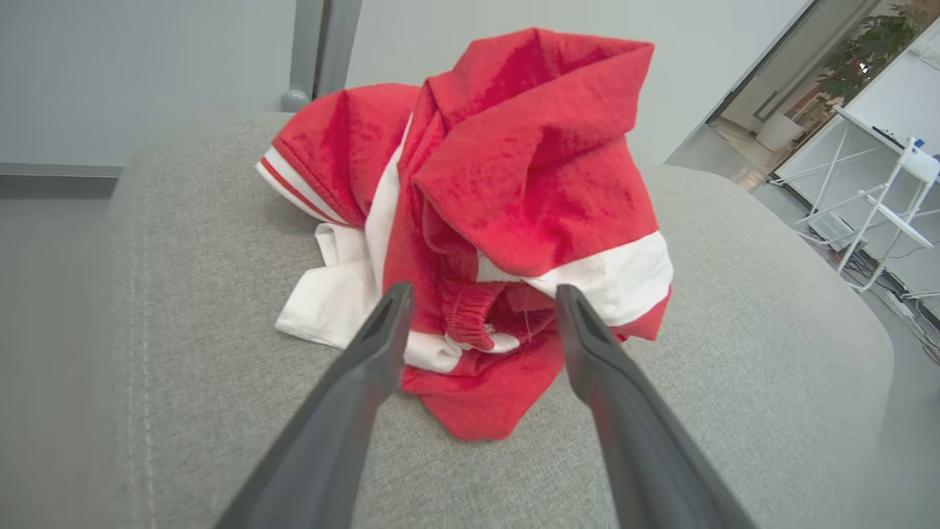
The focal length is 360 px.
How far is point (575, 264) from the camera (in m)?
0.146
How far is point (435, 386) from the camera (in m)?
0.164
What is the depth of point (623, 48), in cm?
14.9
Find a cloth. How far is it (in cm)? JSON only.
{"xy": [468, 178], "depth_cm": 12.6}
